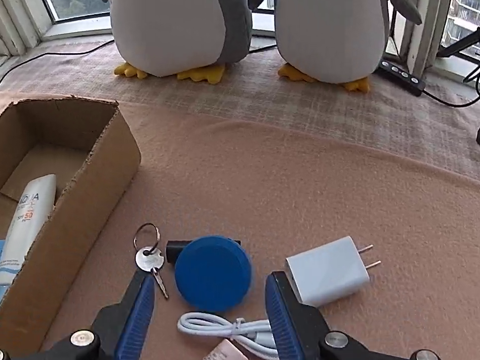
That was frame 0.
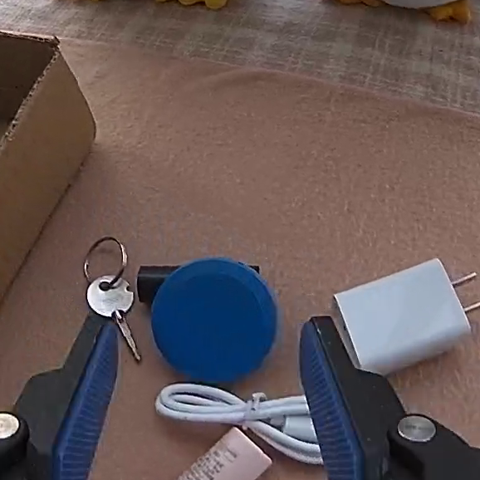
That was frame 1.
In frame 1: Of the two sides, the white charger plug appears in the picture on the right.
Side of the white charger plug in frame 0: right.
